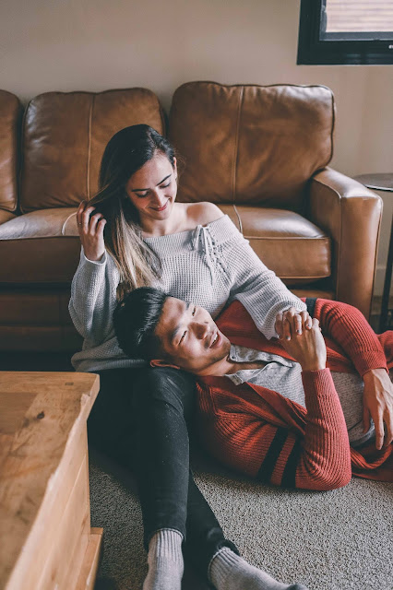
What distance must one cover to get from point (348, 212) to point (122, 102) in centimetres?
121

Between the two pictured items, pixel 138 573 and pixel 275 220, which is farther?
pixel 275 220

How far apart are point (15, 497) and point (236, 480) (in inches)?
32.2

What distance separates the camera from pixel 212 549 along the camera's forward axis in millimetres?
1034

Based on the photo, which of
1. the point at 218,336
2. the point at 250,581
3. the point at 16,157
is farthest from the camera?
the point at 16,157

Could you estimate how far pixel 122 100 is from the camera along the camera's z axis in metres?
2.43

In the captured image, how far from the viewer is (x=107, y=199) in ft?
5.02

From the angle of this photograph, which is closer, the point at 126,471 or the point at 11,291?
the point at 126,471

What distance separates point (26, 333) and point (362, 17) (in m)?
2.10

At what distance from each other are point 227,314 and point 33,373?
0.71 m

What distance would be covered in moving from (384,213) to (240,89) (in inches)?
39.1

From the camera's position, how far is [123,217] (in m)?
1.56

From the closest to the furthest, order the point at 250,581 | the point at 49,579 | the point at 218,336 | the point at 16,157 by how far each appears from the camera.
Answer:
the point at 49,579, the point at 250,581, the point at 218,336, the point at 16,157

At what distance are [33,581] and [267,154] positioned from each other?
2.00m

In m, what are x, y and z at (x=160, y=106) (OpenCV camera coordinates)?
(-0.17, -0.89, 2.49)

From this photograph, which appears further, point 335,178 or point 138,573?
point 335,178

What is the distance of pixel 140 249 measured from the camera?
1.60 meters

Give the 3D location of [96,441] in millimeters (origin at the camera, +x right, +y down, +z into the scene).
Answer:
(-275, 402, 1455)

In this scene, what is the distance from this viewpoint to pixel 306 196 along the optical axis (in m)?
2.36

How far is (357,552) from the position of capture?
1166mm

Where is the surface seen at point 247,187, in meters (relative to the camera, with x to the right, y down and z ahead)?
(0.23, -0.49, 2.39)

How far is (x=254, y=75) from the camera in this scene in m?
2.62

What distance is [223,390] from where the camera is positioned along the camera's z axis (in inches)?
53.7
